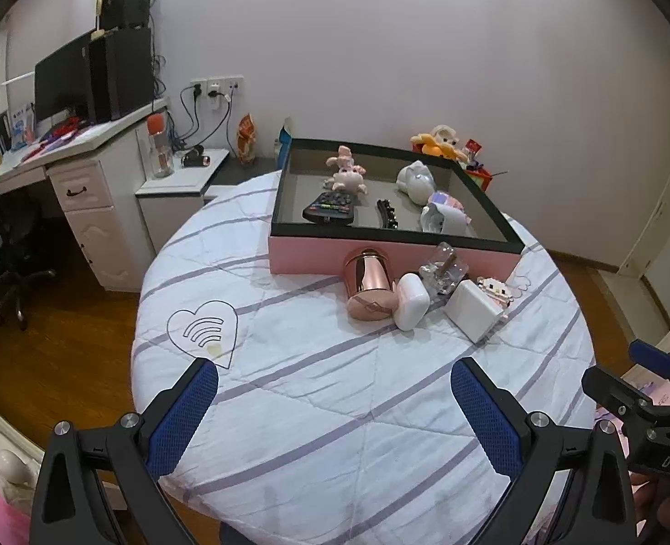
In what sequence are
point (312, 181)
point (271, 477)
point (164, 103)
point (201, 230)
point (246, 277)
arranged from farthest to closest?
point (164, 103) → point (312, 181) → point (201, 230) → point (246, 277) → point (271, 477)

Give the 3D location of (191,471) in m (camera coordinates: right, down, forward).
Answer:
(-0.098, 0.135, 0.137)

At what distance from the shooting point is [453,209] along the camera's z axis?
0.31 meters

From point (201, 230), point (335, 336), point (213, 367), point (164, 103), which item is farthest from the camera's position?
point (164, 103)

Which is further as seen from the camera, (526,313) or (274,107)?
(274,107)

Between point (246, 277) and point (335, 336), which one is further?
point (246, 277)

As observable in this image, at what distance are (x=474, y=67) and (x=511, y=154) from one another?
51.6 cm

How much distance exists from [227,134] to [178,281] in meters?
1.12

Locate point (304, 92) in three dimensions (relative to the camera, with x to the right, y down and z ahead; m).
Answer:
(-0.127, -0.759, 1.005)

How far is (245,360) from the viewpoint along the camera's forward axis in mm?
202

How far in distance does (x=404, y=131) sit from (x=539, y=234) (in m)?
1.23

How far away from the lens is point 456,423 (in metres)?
0.18

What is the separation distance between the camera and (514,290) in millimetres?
299

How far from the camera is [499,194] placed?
1.36 metres

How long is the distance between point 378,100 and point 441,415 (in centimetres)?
121.1

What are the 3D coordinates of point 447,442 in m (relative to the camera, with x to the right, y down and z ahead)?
(0.084, 0.126, 0.170)

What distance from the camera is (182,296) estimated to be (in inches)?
9.17

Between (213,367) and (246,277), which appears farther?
(246,277)

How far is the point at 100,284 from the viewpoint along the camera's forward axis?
3.463 ft

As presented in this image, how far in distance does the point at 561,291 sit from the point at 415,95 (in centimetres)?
106.6

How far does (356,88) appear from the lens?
1.00m

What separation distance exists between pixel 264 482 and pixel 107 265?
1213 mm

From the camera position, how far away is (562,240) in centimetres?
159.3
